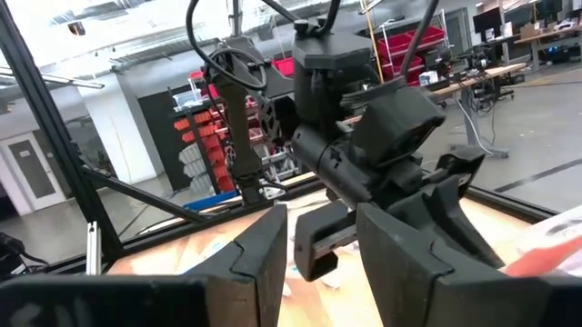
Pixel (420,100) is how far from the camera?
Its depth is about 20.8 cm.
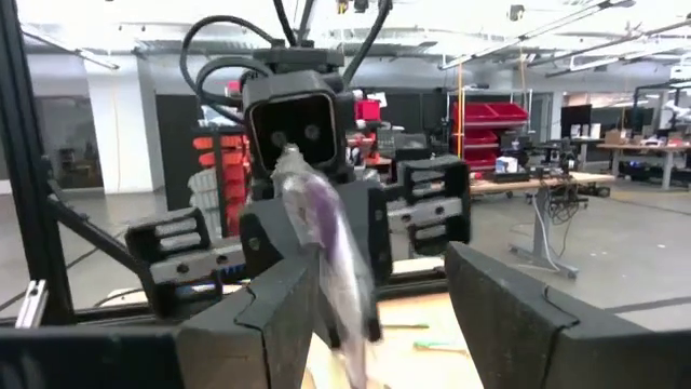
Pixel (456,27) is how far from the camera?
Its depth is about 476.0 cm.
